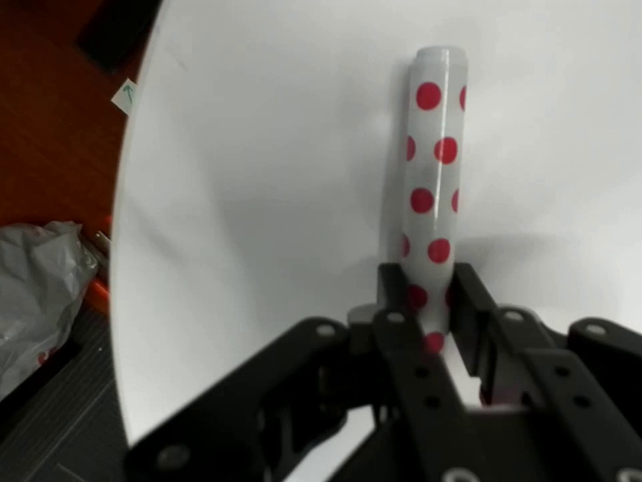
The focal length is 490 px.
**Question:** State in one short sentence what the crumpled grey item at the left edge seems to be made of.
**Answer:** It seems to be made of thin plastic.

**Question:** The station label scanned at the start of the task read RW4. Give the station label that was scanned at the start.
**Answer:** Station label RW4

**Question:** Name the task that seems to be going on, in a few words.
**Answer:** Gripping a dotted, pen-like cylinder

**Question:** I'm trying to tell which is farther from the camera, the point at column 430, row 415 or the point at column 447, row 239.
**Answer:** point at column 447, row 239

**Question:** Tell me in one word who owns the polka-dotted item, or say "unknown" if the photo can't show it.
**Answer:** Unknown

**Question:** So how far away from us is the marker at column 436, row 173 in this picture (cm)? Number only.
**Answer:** 14.8

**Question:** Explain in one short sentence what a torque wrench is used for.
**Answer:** It tightens a bolt or nut to a set torque.

